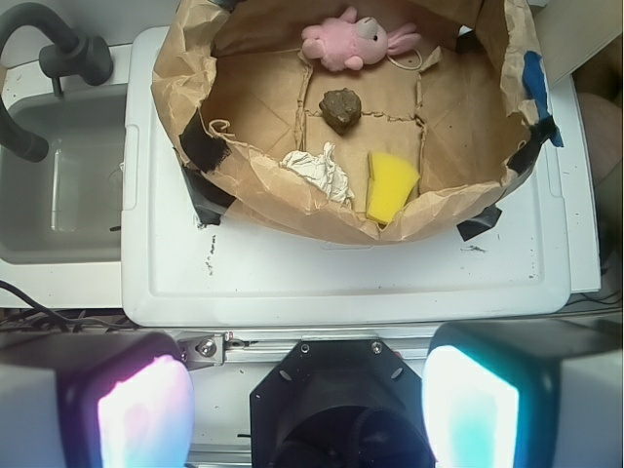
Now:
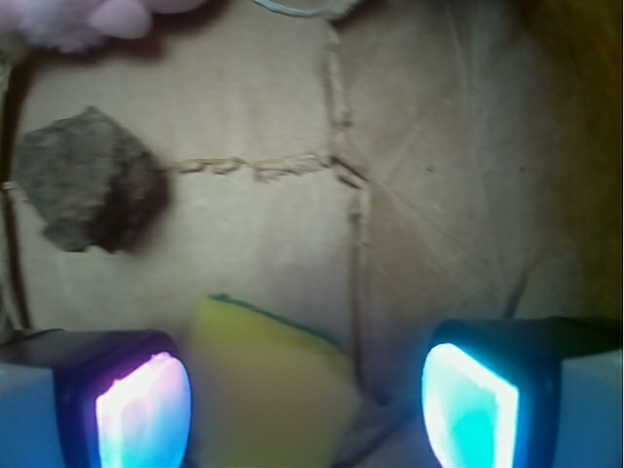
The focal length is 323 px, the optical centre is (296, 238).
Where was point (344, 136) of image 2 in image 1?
[420, 108]
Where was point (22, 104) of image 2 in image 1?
[310, 84]
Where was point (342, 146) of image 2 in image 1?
[419, 111]
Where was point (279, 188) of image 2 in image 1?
[395, 124]
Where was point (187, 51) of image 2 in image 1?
[368, 76]
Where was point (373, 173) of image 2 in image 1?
[429, 123]
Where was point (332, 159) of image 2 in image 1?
[415, 116]
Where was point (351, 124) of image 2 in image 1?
[422, 105]
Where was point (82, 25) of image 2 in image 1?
[342, 63]
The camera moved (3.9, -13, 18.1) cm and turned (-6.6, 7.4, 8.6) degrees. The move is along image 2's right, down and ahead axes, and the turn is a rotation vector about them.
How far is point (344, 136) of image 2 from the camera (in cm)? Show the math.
Same point in image 1: (420, 108)
Lens distortion: small
Corrected for the turn = (420, 108) rotated by (6.6, -7.4, -8.6) degrees = (356, 54)
Disparity in y = 54 - 136 = -82 px
Pixels from centre = 54 - 238 = -184 px
Depth = (focal length * move down - pixels from centre * move ahead) / disparity = (323 * (-13) - (-184) * 18.1) / (-82) = (-4199 - (-3330.4)) / (-82) = -868.6 / (-82) = 10.6 cm
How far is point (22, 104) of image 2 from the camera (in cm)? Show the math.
Same point in image 1: (310, 84)
Lens distortion: too large to triangulate
Estimated depth ~ 9.3 cm
